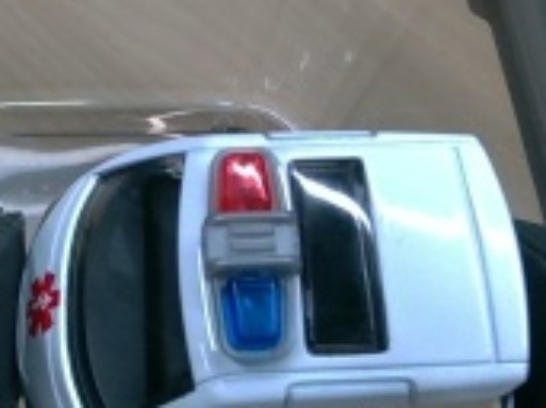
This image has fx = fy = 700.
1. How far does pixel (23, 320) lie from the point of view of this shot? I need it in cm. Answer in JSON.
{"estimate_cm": 8.2}
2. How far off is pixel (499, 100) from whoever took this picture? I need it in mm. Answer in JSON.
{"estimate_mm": 162}
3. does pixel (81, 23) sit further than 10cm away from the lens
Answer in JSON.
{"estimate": true}
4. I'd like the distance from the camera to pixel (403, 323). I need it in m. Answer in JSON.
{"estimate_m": 0.075}
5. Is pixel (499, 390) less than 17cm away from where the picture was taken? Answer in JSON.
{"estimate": true}
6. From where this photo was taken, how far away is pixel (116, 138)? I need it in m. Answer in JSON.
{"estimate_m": 0.250}
